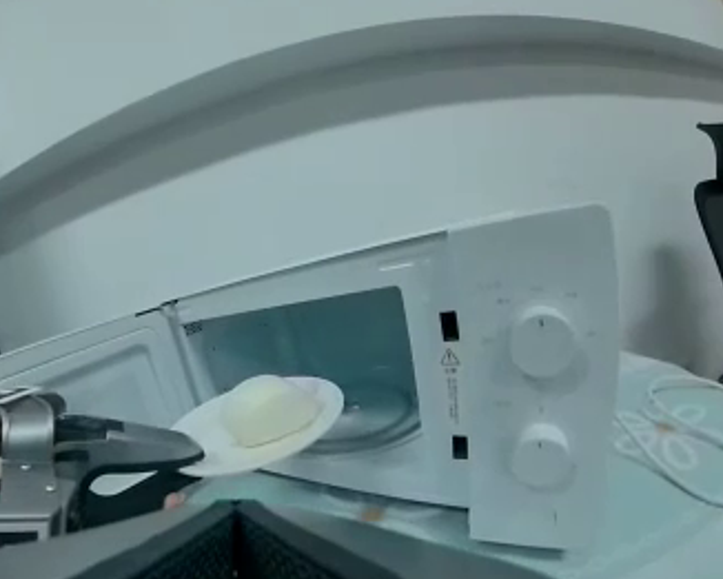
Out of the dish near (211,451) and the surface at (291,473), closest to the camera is the dish near (211,451).
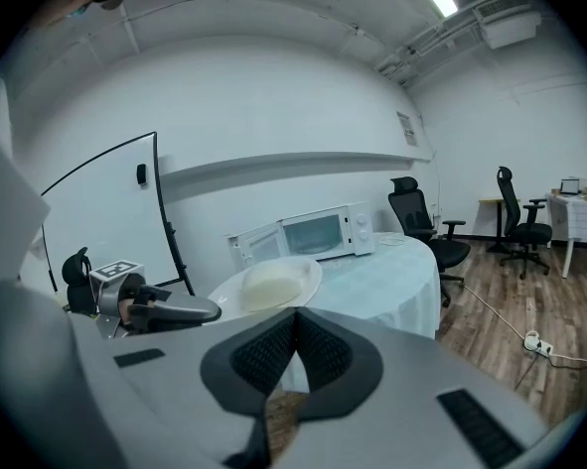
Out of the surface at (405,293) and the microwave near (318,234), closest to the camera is the surface at (405,293).
